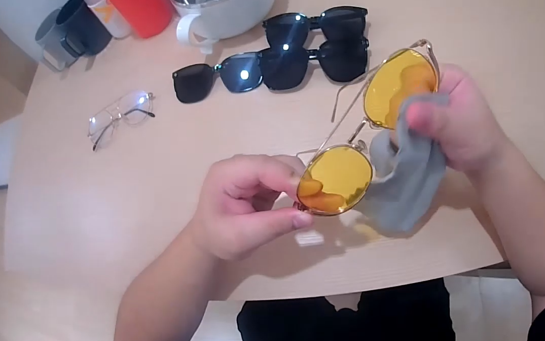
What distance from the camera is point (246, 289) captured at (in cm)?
34.5

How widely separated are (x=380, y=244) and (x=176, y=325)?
0.240 m

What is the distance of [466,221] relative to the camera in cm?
30.1

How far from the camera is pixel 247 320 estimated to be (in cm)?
54.7

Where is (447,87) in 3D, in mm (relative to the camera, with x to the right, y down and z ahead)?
(125, -60, 195)

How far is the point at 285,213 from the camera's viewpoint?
22.3cm

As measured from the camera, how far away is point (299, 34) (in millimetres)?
403

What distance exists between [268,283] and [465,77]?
28.9 centimetres

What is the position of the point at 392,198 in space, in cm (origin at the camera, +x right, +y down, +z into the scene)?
(10.0, 2.5, 24.9)

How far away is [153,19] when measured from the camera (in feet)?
1.560

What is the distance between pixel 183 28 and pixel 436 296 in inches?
25.25

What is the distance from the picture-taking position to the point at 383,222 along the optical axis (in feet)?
0.913

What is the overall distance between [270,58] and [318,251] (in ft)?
0.855

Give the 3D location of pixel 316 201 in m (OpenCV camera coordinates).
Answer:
(0.031, 0.022, 0.223)

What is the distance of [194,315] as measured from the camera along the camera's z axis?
0.313m

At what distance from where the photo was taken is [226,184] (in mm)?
230

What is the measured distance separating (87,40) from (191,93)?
30.0 cm
